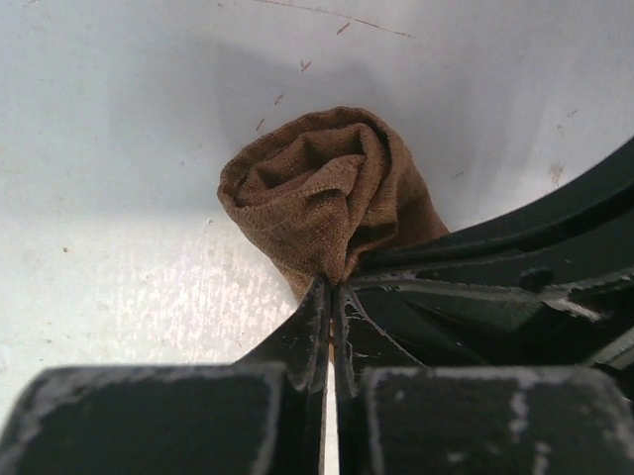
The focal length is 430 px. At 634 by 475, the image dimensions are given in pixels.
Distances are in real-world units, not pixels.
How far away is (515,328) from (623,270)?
40mm

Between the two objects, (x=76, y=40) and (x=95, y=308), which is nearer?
(x=76, y=40)

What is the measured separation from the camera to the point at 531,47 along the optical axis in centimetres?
18.2

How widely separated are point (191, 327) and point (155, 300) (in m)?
0.019

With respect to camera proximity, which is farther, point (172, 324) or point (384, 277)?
point (172, 324)

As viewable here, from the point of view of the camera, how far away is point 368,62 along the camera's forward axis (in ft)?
0.527

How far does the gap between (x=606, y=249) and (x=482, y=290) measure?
3.4 centimetres

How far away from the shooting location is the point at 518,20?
0.175 meters

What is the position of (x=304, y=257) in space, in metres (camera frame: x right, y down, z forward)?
(-0.004, 0.007, 0.141)

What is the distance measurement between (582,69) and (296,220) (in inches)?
6.51

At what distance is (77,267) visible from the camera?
154 mm

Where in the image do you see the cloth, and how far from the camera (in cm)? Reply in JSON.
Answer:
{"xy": [318, 193], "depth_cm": 13.3}

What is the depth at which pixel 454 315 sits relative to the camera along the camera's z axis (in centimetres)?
13.8

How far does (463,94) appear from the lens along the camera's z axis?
180mm

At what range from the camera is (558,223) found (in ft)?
0.399

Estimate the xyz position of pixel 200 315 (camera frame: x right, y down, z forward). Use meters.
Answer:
(-0.048, 0.032, 0.177)

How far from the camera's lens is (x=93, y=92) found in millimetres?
136
